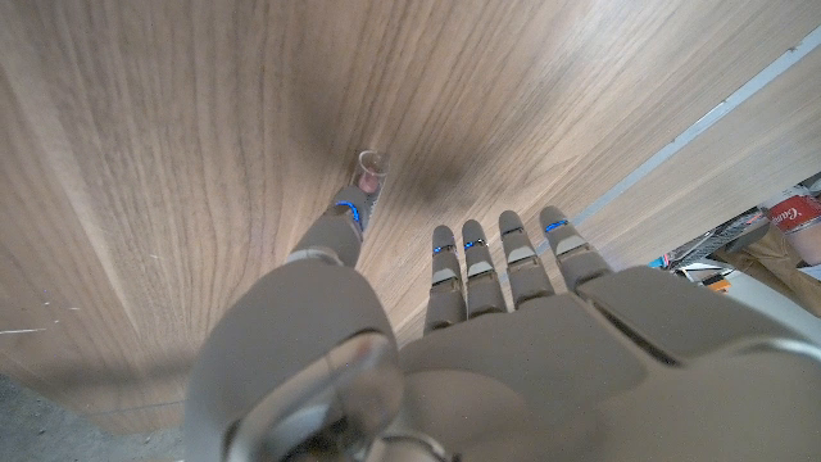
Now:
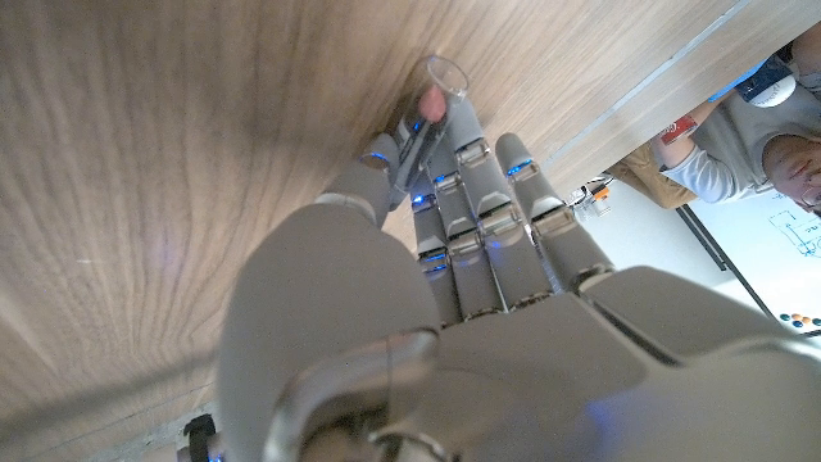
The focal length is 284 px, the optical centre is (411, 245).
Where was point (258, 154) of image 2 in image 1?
[254, 200]
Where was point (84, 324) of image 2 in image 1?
[155, 302]
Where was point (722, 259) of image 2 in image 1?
out of view
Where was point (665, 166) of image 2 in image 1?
[804, 261]
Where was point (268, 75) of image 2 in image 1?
[250, 153]
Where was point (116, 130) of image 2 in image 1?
[167, 179]
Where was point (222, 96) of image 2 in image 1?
[224, 164]
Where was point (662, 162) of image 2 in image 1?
[799, 256]
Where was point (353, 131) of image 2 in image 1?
[322, 190]
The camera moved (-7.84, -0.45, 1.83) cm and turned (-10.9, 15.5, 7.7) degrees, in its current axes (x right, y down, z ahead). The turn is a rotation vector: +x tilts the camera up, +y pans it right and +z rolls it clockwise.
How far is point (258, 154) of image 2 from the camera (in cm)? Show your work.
In image 1: (254, 200)
Lens distortion: small
With the camera's turn undone = (254, 200) rotated by (10.9, -15.5, -7.7) degrees = (109, 159)
Disparity in x = 109 - 258 = -149 px
Pixels from centre = 109 - 411 = -302 px
Depth = (focal length · move right - pixels from centre · move ahead) / disparity = (284 · (-7.84) - (-302) · 1.83) / (-149) = (-2226.56 - (-552.66)) / (-149) = -1673.9 / (-149) = 11.2 cm
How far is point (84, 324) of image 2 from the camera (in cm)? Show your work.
In image 1: (155, 302)
Lens distortion: small
With the camera's turn undone = (155, 302) rotated by (10.9, -15.5, -7.7) degrees = (-7, 308)
Disparity in x = -7 - 84 = -91 px
Pixels from centre = -7 - 411 = -418 px
Depth = (focal length · move right - pixels from centre · move ahead) / disparity = (284 · (-7.84) - (-418) · 1.83) / (-91) = (-2226.56 - (-764.94)) / (-91) = -1461.62 / (-91) = 16.1 cm
